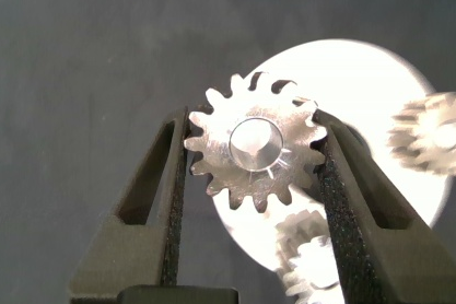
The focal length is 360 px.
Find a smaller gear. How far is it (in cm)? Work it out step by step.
Position in the image: (255, 154)
Opposite edges: (208, 194), (296, 96)
Apparent size = √((296 - 208)² + (194 - 96)²) = 132 px
Actual size ≈ 3.9 cm
Distance = focal length · actual size / apparent size = 360 · 3.9 / 132 = 10.6 cm
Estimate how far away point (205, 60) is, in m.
0.21
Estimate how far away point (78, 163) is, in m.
0.21
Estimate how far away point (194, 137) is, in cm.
10.7
